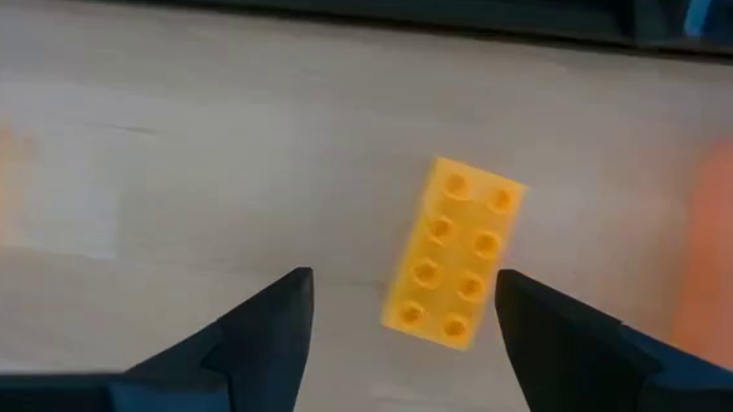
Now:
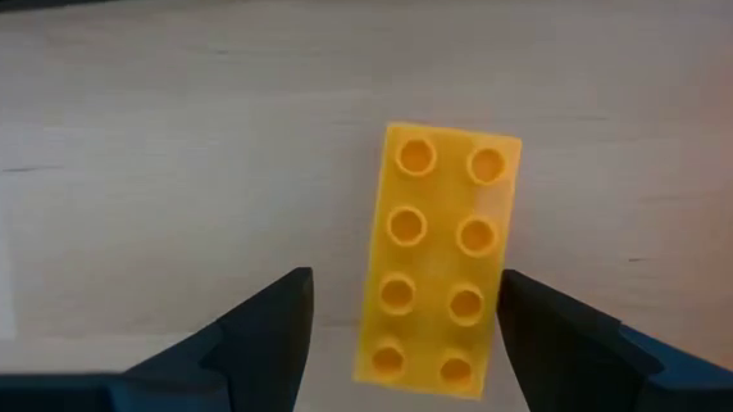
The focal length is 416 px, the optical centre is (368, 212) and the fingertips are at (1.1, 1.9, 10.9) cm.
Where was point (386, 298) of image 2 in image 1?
[418, 275]
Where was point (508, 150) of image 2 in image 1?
[515, 194]
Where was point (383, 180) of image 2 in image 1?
[429, 196]
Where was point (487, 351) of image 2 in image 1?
[479, 319]
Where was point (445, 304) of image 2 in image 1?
[456, 285]
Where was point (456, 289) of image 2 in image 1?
[466, 277]
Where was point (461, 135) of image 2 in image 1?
[488, 177]
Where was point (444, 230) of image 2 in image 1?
[464, 237]
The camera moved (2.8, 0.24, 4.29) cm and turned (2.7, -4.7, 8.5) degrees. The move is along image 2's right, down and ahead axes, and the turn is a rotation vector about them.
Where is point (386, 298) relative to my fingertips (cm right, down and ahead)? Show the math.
Match in image 1: (418, 275)
Lens distortion: small
With the camera's turn undone = (418, 275) rotated by (-2.7, 4.7, -8.5) degrees = (464, 285)
Disparity in x = 464 − 386 = 78 px
Pixels from centre = 464 − 368 = 96 px
Depth = (focal length × move right − pixels from centre × move ahead) ÷ disparity = (416 × 2.8 − 96 × 4.29) ÷ 78 = (1164.8 − 411.84) ÷ 78 = 752.96 ÷ 78 = 9.7 cm
Right of the camera = (x − centre x) × depth ÷ focal length = (386 − 368) × 9.7 ÷ 416 = 0.4 cm
Down from the camera = (y − centre y) × depth ÷ focal length = (298 − 212) × 9.7 ÷ 416 = 2.0 cm
From the fingertips = (right, down, depth) − fingertips = (0.4, 2.0, 9.7) − (1.1, 1.9, 10.9) = (-0.7, 0.1, -1.2) cm
Between the fingers? yes
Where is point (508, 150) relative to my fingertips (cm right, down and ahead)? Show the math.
Match in image 1: (515, 194)
Lens distortion: small
With the camera's turn undone = (515, 194) rotated by (-2.7, 4.7, -8.5) degrees = (551, 189)
Disparity in x = 551 − 508 = 43 px
Pixels from centre = 551 − 368 = 183 px
Depth = (focal length × move right − pixels from centre × move ahead) ÷ disparity = (416 × 2.8 − 183 × 4.29) ÷ 43 = (1164.8 − 785.07) ÷ 43 = 379.73 ÷ 43 = 8.8 cm
Right of the camera = (x − centre x) × depth ÷ focal length = (508 − 368) × 8.8 ÷ 416 = 3.0 cm
Down from the camera = (y − centre y) × depth ÷ focal length = (150 − 212) × 8.8 ÷ 416 = -1.3 cm
From the fingertips = (right, down, depth) − fingertips = (3.0, -1.3, 8.8) − (1.1, 1.9, 10.9) = (1.9, -3.2, -2.1) cm
Between the fingers? no
